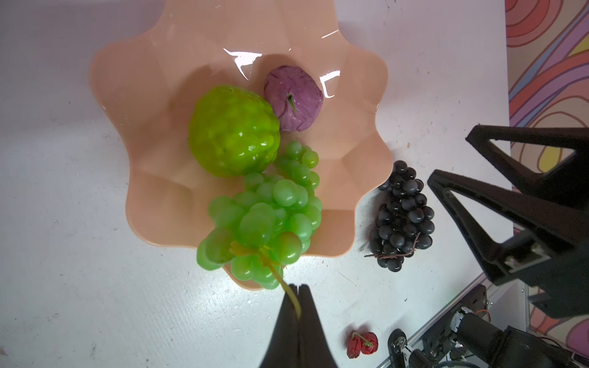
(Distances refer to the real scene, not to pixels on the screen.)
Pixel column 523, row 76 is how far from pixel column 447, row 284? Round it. Roughly 46 centimetres.
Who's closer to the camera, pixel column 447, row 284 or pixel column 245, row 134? Pixel column 245, row 134.
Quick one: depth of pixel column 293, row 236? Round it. Roughly 14 centimetres.
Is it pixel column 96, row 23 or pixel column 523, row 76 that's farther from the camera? Pixel column 523, row 76.
